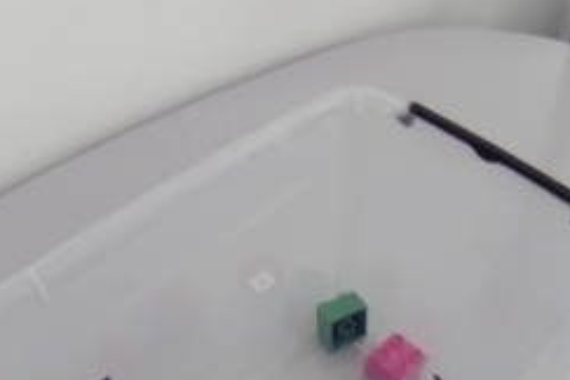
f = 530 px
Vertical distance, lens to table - 33.3 cm
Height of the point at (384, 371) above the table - 1.6 cm
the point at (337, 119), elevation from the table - 16.2 cm
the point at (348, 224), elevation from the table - 8.2 cm
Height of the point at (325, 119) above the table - 16.5 cm
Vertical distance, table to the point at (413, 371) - 1.5 cm
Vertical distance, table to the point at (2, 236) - 0.0 cm
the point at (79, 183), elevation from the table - 0.0 cm
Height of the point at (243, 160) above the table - 16.5 cm
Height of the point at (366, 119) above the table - 16.2 cm
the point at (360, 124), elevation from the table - 15.7 cm
